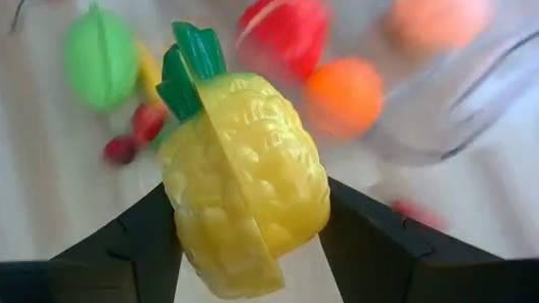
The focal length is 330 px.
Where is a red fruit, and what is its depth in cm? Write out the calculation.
Pixel: (120, 150)
Edge pixels: (103, 150), (136, 150)
Size in the image = 136 - 103 = 33 px
Real size ≈ 2.2 cm
Depth = focal length · real size / size in the image = 330 · 2.2 / 33 = 22.0 cm
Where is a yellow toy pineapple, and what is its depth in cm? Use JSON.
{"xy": [244, 179], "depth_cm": 7.4}
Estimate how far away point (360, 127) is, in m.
0.205
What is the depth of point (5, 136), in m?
0.242
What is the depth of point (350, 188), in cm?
9.6
